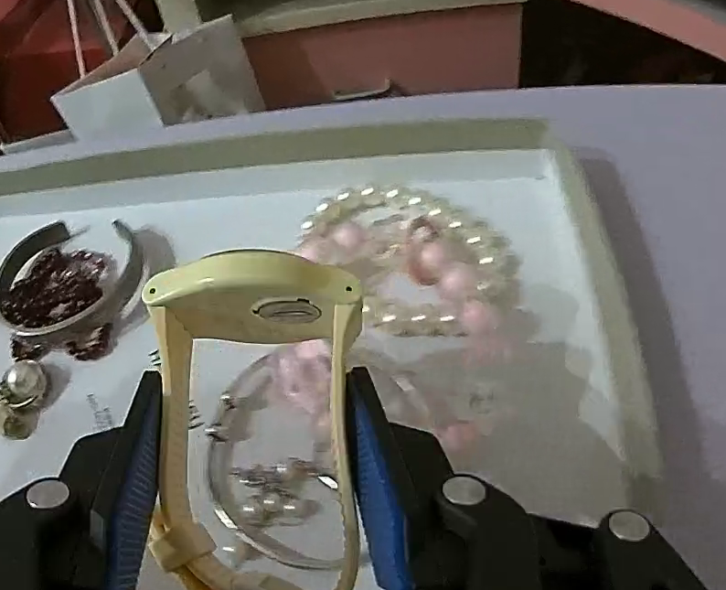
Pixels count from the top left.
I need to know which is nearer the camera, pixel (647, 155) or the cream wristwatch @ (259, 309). The cream wristwatch @ (259, 309)
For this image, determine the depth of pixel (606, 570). 6.7 cm
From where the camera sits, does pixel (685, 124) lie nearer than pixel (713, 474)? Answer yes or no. No
